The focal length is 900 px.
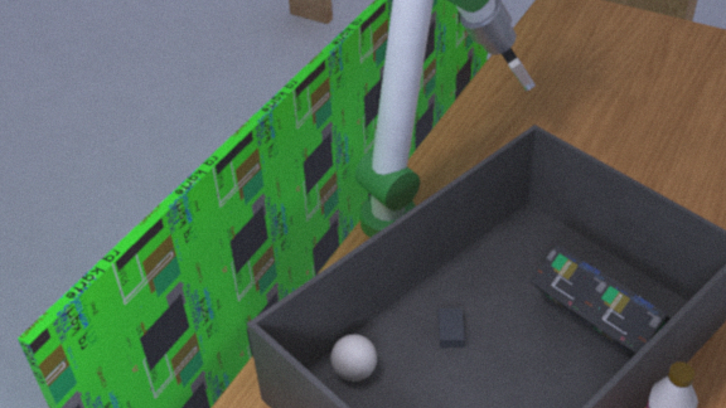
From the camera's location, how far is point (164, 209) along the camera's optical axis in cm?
131.2

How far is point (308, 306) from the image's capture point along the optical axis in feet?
4.148

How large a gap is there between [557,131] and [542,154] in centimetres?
26.3

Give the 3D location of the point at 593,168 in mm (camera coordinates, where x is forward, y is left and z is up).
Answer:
(1419, -369, 57)

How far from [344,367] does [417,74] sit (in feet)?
1.469

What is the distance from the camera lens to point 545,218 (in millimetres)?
1558

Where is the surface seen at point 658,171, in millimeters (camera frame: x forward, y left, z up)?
(1640, -549, 59)

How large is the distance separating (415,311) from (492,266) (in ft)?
0.526

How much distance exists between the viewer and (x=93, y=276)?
4.007 ft

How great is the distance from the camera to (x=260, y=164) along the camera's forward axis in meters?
1.501

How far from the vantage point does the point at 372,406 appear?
50.88 inches

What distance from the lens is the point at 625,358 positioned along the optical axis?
4.373 ft

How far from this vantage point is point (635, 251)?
1441mm

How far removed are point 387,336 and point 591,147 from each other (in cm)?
59.7

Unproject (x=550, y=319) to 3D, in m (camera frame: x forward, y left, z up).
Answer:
(1.393, -0.292, -0.180)

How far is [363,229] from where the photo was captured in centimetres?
154.5
